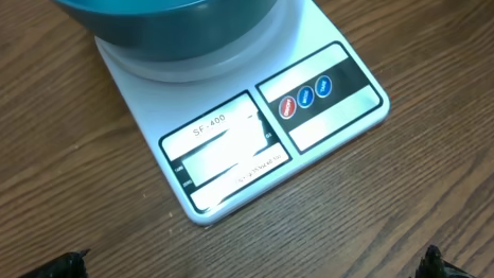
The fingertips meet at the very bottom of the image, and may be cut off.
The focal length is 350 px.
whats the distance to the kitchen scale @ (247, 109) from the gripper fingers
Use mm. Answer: ~143 millimetres
